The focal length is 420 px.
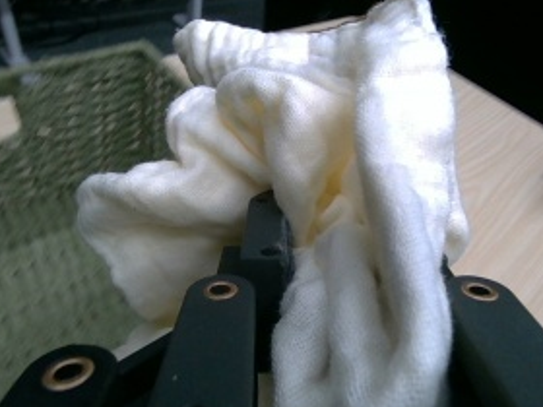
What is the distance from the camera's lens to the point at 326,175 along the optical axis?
0.092m

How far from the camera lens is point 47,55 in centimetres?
164.0

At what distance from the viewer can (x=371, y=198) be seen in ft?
0.247

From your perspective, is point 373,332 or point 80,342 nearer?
point 373,332

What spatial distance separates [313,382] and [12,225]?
1.041 feet

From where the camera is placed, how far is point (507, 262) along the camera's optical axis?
38.1cm

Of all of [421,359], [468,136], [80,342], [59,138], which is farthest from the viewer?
[468,136]

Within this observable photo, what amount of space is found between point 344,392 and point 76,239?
29.7 cm

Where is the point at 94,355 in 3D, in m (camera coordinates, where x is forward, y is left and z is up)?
(0.063, 0.026, -0.022)

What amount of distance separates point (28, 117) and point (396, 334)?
0.980 ft

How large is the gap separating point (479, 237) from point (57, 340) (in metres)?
0.363

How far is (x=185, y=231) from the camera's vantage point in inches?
4.70

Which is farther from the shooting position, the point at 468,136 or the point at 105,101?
the point at 468,136

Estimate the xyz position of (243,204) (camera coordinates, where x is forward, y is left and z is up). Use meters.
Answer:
(0.110, 0.007, 0.000)

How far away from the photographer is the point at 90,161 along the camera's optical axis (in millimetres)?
347

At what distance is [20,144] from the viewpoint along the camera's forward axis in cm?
29.8

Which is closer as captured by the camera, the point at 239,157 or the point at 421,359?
the point at 421,359

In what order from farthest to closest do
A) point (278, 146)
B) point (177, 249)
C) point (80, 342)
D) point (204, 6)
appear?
1. point (204, 6)
2. point (80, 342)
3. point (177, 249)
4. point (278, 146)

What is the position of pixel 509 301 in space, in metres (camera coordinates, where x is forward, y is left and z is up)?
(0.070, -0.040, -0.017)

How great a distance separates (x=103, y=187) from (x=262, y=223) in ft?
0.159

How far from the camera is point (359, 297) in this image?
0.240 ft

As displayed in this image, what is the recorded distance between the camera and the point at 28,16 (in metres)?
1.743

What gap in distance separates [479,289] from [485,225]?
1.246 feet
